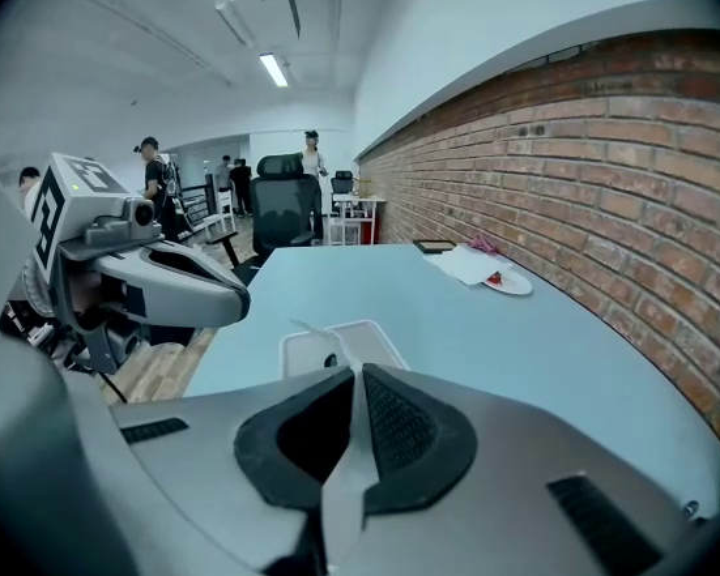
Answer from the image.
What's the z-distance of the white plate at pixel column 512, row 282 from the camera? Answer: Seen from the camera, the white plate at pixel column 512, row 282 lies at a depth of 42.6 cm.
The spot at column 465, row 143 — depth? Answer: The spot at column 465, row 143 sits 70.1 cm from the camera.
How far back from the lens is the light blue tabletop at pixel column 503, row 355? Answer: The light blue tabletop at pixel column 503, row 355 appears at a camera distance of 25.1 cm.
